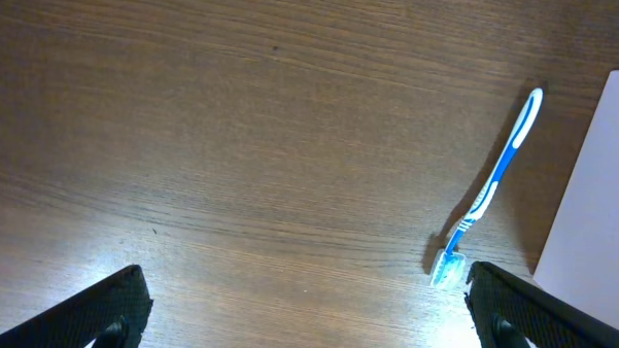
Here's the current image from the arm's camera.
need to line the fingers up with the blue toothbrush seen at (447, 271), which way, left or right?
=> Right
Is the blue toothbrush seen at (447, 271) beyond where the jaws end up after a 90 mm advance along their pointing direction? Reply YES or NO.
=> YES
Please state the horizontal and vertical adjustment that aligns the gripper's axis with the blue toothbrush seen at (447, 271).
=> 123 mm to the right, 149 mm down
